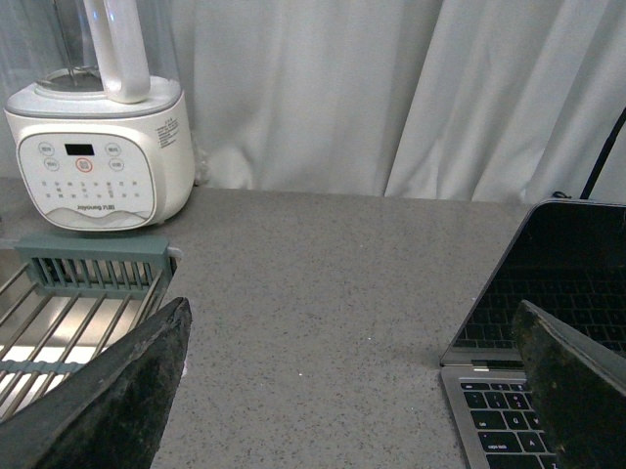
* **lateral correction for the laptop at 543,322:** Right.
